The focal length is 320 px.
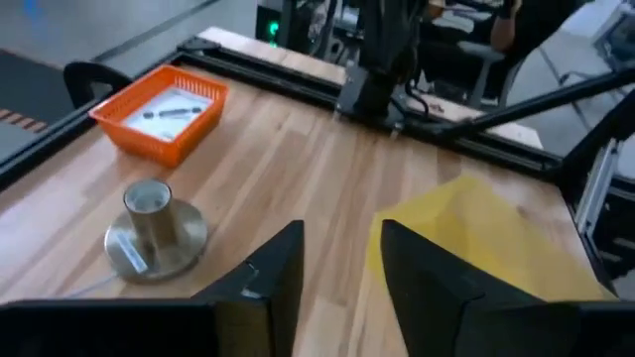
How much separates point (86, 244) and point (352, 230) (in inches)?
11.70

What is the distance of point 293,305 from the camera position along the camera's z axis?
0.082 m

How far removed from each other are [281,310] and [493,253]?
0.442m

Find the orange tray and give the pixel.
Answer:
(125, 125)

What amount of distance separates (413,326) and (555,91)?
547 millimetres

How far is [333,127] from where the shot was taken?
56.2 centimetres

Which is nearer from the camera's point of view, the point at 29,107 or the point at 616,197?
the point at 616,197

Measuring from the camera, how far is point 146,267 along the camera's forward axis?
1.020 feet

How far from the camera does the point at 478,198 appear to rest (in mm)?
440

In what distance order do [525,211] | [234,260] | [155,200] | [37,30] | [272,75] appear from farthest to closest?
[37,30] → [272,75] → [525,211] → [234,260] → [155,200]

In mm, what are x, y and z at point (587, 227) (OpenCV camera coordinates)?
(417, 72, 494)

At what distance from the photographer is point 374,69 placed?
1.728 ft

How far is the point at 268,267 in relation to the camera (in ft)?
0.233

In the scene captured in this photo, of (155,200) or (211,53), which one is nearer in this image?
(155,200)

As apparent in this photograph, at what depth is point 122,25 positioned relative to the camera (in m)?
2.499

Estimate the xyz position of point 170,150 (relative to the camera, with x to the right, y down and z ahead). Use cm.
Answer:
(-18.7, -3.9, 40.1)

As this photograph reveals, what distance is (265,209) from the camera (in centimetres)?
41.1

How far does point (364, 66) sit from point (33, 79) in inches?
87.07
